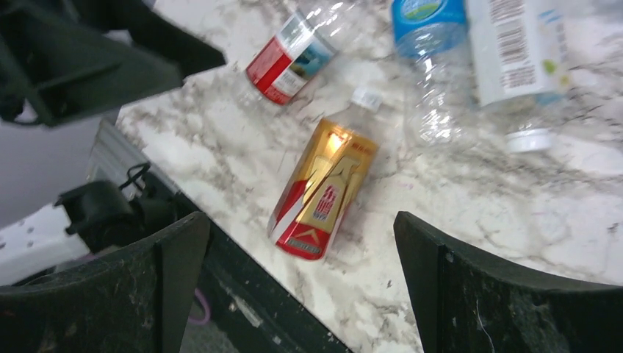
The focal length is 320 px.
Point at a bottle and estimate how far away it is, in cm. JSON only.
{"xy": [336, 159], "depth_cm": 30.5}
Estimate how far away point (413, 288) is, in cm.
12.4
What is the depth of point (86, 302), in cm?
6.9
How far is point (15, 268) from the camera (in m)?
0.359
